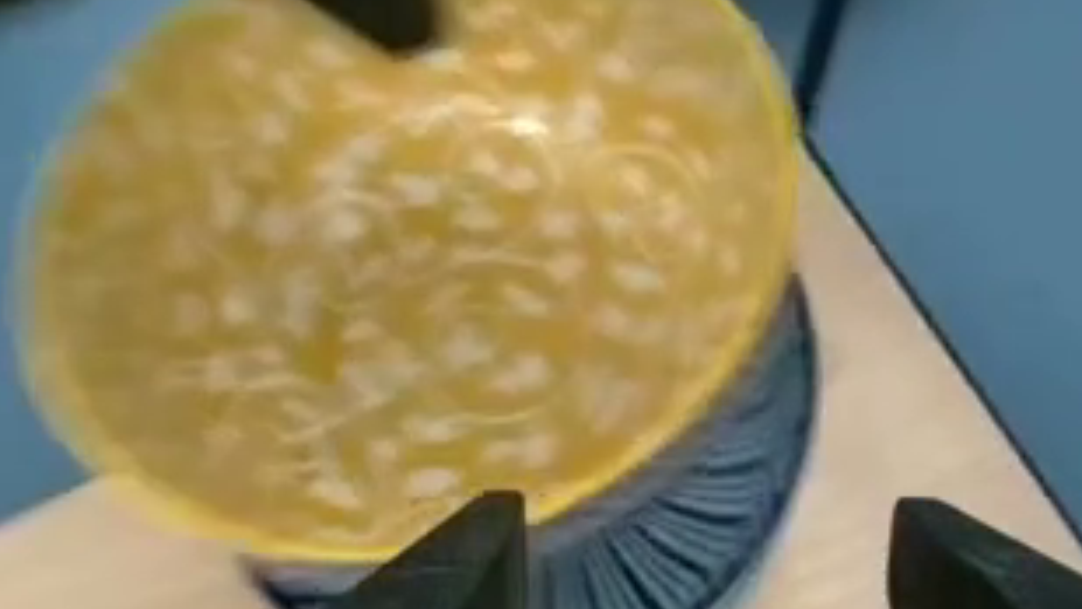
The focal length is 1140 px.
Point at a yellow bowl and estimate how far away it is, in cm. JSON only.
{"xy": [404, 274], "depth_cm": 21.9}
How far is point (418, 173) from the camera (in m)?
0.225
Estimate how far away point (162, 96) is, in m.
0.204
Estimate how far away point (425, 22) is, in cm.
21.3
